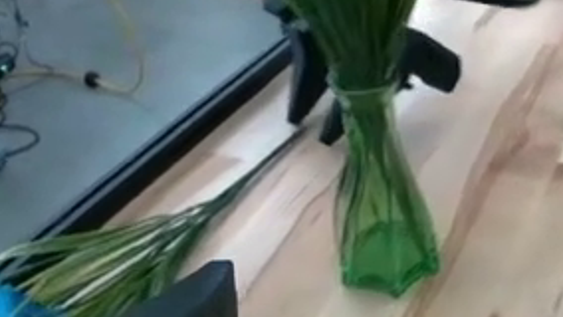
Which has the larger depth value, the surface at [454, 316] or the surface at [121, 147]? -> Ranking the surface at [454, 316] and the surface at [121, 147] by depth, the farther comes out as the surface at [121, 147].
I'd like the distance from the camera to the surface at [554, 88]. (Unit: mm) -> The picture puts the surface at [554, 88] at a depth of 507 millimetres.
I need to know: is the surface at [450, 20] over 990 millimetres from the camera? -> no
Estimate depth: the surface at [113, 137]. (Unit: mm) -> Along the camera's viewing axis, the surface at [113, 137] is 2343 millimetres out.
